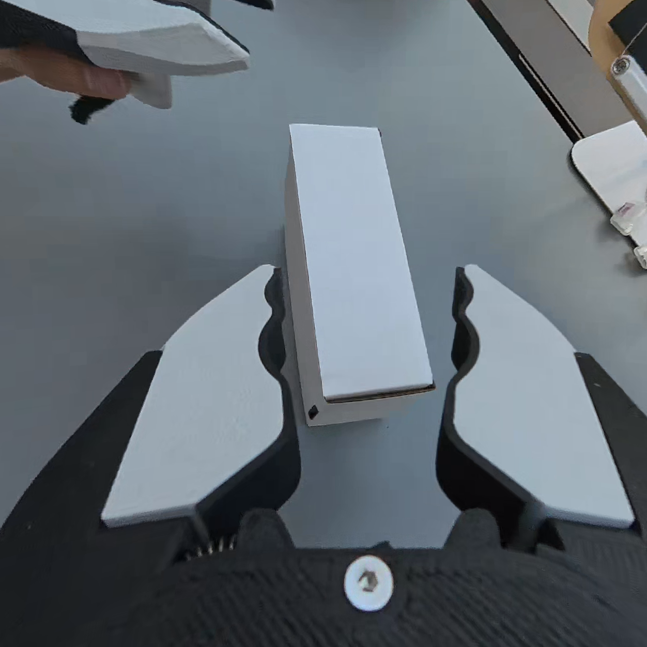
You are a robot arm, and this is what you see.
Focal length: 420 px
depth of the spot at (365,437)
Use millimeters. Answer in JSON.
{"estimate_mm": 283}
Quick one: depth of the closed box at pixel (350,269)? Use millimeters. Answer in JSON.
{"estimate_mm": 203}
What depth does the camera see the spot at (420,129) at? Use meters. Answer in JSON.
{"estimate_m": 0.372}
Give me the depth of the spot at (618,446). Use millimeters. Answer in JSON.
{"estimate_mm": 67}
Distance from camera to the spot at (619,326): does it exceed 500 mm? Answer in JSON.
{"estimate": false}
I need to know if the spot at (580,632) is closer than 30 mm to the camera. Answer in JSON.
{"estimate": false}
